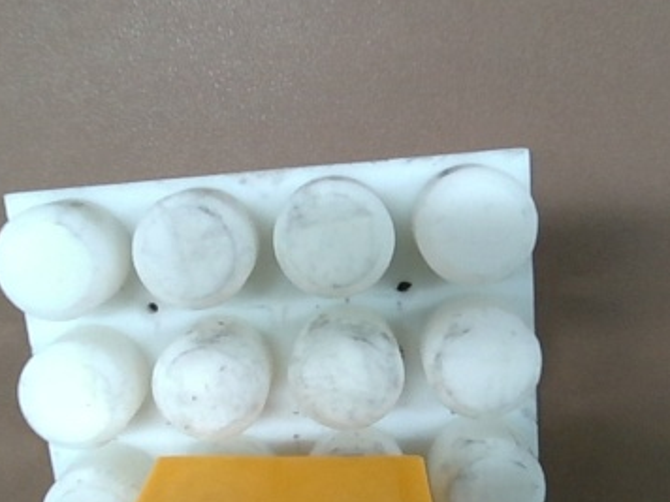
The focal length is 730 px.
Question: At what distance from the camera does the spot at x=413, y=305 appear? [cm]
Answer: 18.1 centimeters

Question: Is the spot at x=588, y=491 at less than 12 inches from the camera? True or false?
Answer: True

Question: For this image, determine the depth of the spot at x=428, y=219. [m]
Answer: 0.166 meters

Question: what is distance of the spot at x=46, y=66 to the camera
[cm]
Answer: 18.1 centimeters

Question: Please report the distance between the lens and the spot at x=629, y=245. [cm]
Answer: 18.6 centimeters

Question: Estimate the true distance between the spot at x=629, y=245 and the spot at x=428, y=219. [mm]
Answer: 58 millimeters

